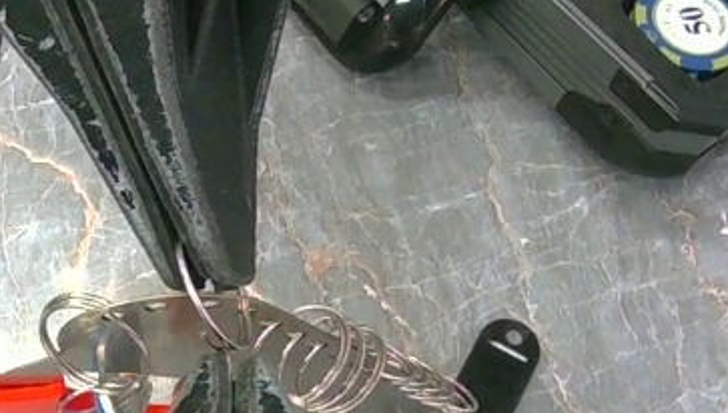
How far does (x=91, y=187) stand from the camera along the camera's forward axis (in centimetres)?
32.6

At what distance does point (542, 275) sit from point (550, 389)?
0.043 m

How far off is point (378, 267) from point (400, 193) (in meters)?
0.032

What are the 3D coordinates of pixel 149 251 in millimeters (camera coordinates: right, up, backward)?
(-36, -8, -144)

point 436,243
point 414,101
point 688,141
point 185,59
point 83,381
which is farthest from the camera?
point 414,101

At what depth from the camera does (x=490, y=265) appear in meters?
0.326

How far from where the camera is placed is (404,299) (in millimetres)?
317

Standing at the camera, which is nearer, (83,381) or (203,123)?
(203,123)

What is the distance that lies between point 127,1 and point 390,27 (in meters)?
0.227

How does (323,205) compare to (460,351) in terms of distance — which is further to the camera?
(323,205)

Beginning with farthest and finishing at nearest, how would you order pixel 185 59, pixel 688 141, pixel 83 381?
pixel 688 141
pixel 83 381
pixel 185 59

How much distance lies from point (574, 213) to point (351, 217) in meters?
0.083

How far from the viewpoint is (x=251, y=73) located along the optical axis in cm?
15.6

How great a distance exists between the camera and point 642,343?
31.8 cm

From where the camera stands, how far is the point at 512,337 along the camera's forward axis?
31.1 centimetres

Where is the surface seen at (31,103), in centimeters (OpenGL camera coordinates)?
(-13.5, 4.2, -34.1)

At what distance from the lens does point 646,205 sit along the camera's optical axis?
34.4 cm

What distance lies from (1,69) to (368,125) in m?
0.153

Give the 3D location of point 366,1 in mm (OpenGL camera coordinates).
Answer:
(0, 79, -345)

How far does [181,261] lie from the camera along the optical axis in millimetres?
145

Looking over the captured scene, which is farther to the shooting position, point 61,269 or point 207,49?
point 61,269

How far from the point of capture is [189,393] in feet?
0.384

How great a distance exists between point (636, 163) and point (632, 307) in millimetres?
51
